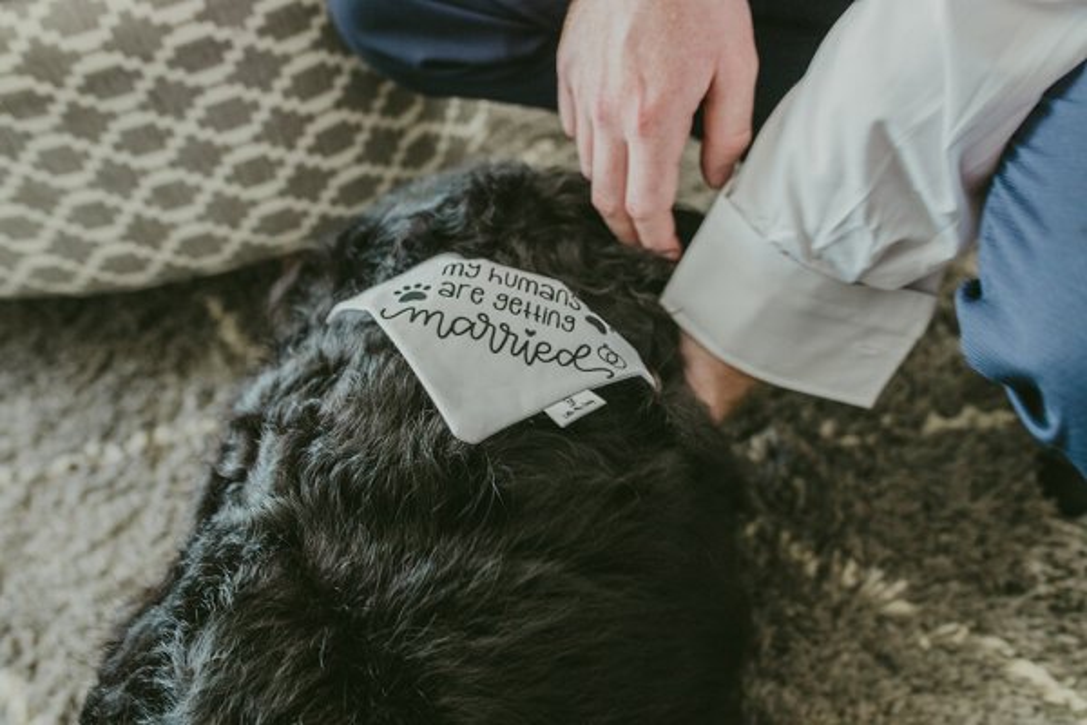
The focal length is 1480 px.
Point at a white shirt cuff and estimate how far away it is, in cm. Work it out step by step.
Pixel: (788, 316)
Opposite edges: (676, 269), (901, 359)
Apparent size = √((901 - 676)² + (359 - 269)²) = 242 px
Real size ≈ 13.0 cm
Distance from the camera = focal length · real size / apparent size = 1480 · 13.0 / 242 = 79.5 cm
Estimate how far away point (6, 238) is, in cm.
96.0
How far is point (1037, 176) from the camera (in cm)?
69.7
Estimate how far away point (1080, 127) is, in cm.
68.1
